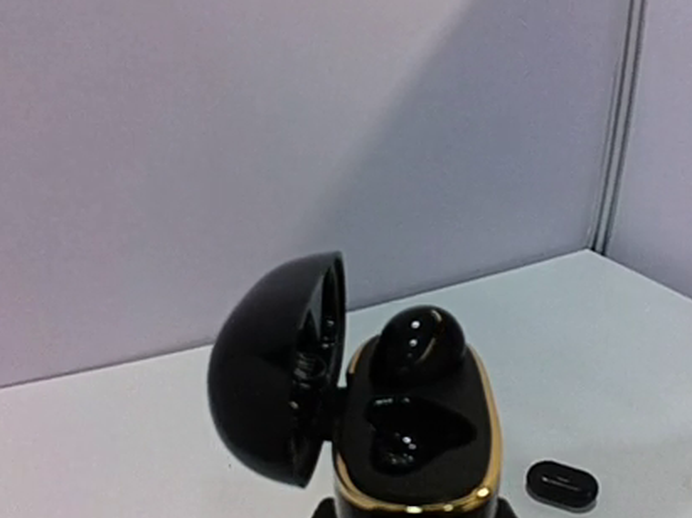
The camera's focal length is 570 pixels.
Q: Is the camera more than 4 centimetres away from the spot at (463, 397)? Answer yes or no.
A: Yes
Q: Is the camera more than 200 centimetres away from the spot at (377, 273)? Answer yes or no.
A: No
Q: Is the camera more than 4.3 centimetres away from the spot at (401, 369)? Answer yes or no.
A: Yes
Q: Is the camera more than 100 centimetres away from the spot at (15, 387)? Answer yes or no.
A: No
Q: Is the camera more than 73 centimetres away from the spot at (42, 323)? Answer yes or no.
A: No
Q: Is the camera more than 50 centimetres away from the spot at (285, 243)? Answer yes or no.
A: Yes
